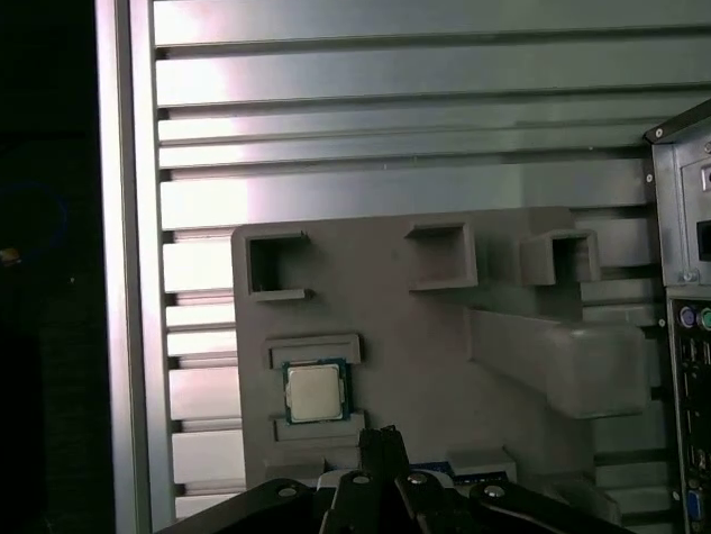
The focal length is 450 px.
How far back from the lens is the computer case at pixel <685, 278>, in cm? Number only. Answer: 27.3
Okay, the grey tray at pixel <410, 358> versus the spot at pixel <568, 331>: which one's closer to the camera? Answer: spot at pixel <568, 331>
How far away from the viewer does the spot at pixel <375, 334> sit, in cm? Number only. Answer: 27.6
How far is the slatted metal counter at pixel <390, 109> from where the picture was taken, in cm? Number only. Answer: 29.1
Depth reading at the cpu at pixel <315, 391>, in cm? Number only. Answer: 25.9
